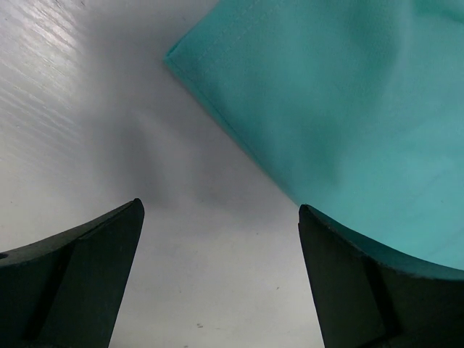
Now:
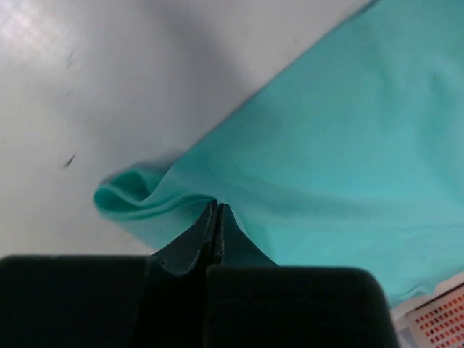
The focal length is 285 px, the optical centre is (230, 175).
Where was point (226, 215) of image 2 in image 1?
on the gripper
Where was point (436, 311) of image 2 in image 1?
out of view
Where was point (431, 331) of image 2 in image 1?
out of view
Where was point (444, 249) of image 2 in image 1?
out of view
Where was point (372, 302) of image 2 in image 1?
on the gripper
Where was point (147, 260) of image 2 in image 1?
on the gripper
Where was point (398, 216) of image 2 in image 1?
out of view
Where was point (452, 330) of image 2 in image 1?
out of view
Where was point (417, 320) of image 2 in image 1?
out of view
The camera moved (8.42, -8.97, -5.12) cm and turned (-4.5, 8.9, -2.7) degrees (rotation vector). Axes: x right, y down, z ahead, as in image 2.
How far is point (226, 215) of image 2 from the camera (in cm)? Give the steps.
Match in image 1: it moves with the camera, so can't triangulate
Estimated depth ≈ 12.1 cm
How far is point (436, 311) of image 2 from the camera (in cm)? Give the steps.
Match in image 1: out of view, so can't triangulate
Estimated depth ≈ 58.3 cm
